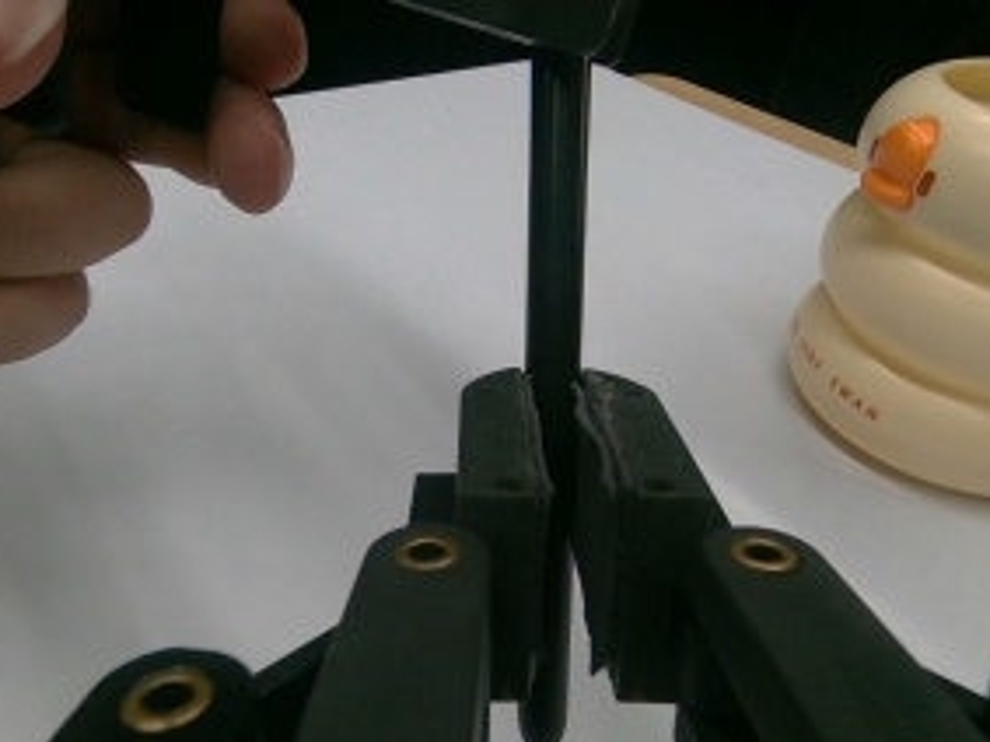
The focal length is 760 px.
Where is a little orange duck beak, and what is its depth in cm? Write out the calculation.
Position in the image: (897, 176)
Opposite edges: (893, 208), (905, 125)
Apparent span = √((905 - 893)² + (208 - 125)²) = 84 px
True span ≈ 2.0 cm
Distance = focal length · true span / apparent span = 760 · 2.0 / 84 = 18.1 cm
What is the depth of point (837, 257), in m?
0.220
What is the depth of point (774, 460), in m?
0.227
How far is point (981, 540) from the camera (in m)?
0.208
